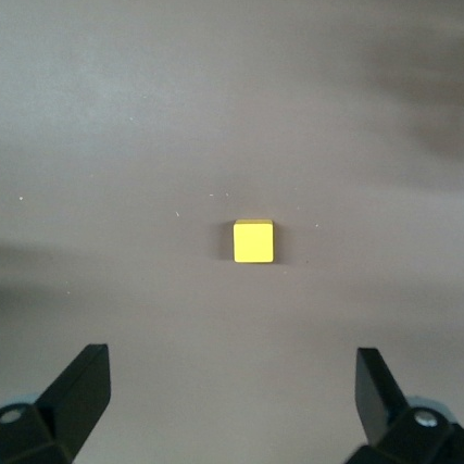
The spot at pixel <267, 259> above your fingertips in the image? Yes.
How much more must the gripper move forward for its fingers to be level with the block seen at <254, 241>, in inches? Still 14.7in.
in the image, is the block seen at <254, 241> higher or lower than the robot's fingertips The block seen at <254, 241> is higher in the image.
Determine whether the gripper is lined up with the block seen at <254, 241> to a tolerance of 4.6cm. yes
